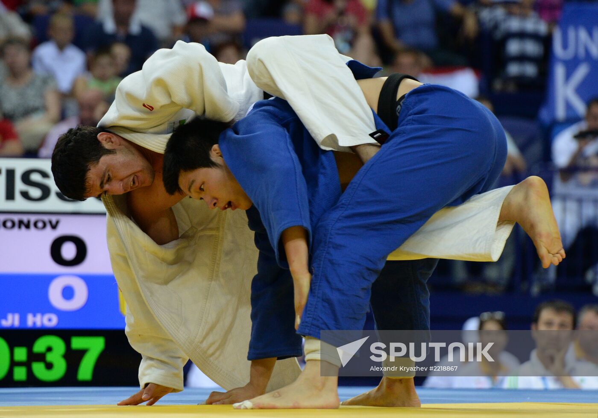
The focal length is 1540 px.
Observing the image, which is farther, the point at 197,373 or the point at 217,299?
the point at 197,373

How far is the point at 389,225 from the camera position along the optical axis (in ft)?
11.5

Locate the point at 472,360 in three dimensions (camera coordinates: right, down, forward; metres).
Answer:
(0.77, 0.67, 6.85)

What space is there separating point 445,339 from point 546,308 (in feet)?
1.68

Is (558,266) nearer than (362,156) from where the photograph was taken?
No

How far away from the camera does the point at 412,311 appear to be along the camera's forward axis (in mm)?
4258

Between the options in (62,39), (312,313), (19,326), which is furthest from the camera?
(62,39)

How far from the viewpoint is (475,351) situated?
6.54m

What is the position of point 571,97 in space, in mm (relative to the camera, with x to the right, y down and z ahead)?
(2106, -864, 11891)

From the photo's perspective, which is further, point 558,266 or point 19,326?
point 558,266

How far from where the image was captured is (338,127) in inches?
144

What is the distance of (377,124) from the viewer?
3.84m

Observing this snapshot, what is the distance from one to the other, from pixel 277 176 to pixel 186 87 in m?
0.51

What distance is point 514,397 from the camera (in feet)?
17.3

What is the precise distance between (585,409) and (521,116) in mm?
8388

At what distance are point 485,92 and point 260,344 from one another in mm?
8119

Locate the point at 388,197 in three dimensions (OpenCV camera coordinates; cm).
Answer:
(20, -3, 350)

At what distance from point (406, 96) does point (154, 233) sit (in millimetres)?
1063

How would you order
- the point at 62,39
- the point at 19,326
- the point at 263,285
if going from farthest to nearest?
1. the point at 62,39
2. the point at 19,326
3. the point at 263,285

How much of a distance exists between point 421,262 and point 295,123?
68 centimetres

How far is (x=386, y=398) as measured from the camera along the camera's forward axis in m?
4.23

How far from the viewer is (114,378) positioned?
625 cm

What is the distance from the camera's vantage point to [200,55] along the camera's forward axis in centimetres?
382
